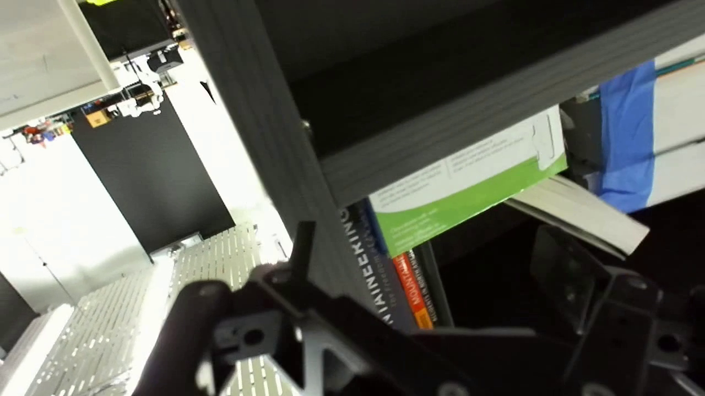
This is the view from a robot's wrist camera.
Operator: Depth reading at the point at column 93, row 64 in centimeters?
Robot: 116.4
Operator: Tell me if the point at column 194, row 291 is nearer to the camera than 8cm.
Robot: No
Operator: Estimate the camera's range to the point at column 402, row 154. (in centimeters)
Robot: 18.9
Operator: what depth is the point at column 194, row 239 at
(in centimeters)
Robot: 608.2
